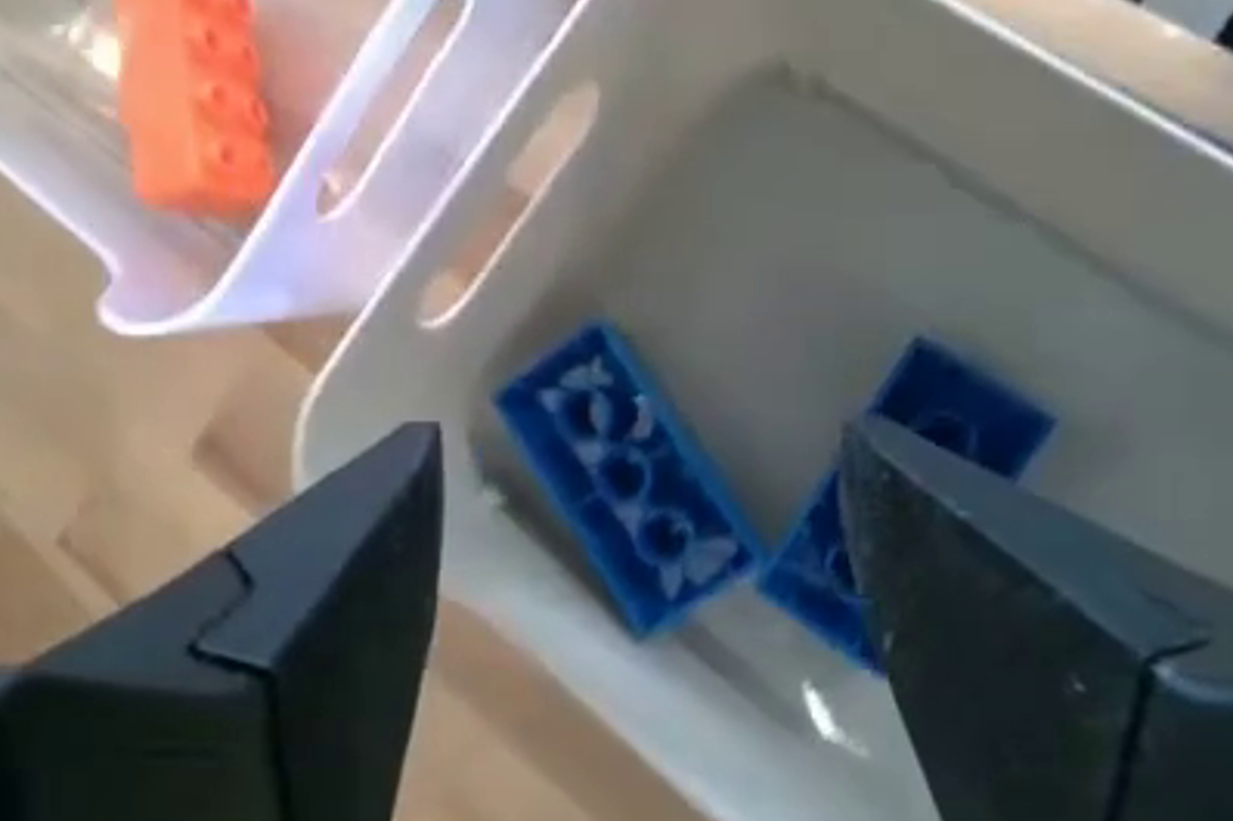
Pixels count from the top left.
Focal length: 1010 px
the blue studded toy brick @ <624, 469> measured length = 6 cm.
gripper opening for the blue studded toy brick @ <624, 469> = 3 cm.
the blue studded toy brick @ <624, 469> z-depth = 23 cm.
